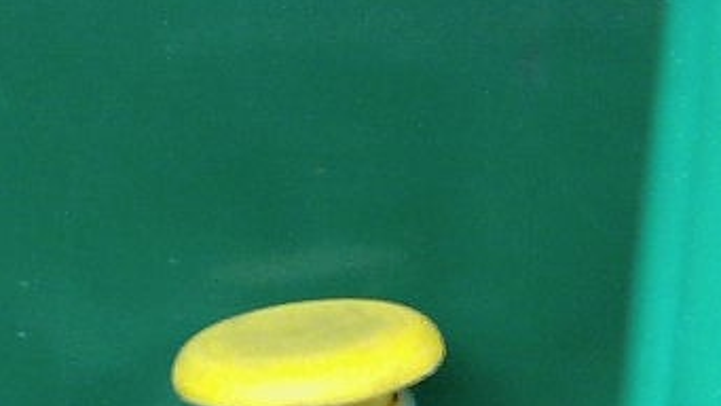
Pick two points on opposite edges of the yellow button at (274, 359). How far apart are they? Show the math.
True span ≈ 4.0 cm
Endpoints: (174, 372), (441, 339)
Span in the image = sqrt((441 - 174)^2 + (372 - 339)^2) = 269 px
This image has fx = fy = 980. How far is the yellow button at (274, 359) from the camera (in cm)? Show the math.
Depth = focal length * true span / span in the image = 980 * 4.0 / 269 = 14.6 cm
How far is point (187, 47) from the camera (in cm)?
15.4
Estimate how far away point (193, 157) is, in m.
0.16
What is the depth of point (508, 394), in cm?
16.7
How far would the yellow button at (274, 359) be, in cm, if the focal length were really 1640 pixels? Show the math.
Depth = focal length * true span / span in the image = 1640 * 4.0 / 269 = 24.4 cm
